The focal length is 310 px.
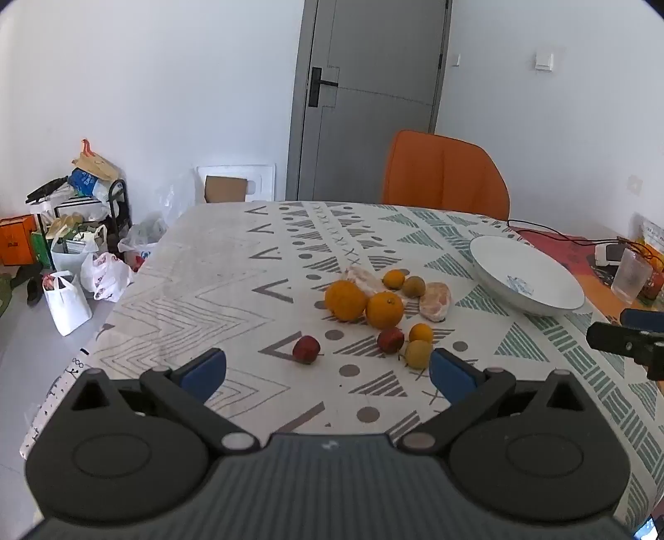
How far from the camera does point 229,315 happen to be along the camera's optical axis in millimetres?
298

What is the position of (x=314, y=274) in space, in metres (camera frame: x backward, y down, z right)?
(-0.376, -0.004, -0.018)

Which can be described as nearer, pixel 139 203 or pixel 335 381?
pixel 335 381

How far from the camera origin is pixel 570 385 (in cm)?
6.7

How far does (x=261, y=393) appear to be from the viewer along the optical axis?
0.744 ft

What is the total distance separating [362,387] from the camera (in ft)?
0.804

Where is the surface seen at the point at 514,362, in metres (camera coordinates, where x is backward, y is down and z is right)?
(-0.281, 0.091, 0.199)

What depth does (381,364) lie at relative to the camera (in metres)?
0.271

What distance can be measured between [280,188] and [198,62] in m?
0.902

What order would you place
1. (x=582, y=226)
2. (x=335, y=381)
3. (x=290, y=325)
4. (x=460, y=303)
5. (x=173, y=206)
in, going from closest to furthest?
(x=335, y=381)
(x=290, y=325)
(x=460, y=303)
(x=582, y=226)
(x=173, y=206)

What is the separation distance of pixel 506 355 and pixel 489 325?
0.050m

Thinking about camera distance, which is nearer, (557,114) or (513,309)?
(513,309)

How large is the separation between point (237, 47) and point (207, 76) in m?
0.226

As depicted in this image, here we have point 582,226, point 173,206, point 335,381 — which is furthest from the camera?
point 173,206

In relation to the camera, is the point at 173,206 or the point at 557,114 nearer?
the point at 557,114

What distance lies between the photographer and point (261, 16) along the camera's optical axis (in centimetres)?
117.7

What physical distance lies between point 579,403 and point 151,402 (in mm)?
126

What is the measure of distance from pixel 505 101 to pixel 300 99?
3.479ft

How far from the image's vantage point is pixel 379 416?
0.221 m

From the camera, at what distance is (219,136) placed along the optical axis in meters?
1.511

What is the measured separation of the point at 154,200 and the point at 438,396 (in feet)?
5.709

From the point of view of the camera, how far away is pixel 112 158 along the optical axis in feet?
4.560

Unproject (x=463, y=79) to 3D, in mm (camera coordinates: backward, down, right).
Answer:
(-1341, -1099, 744)
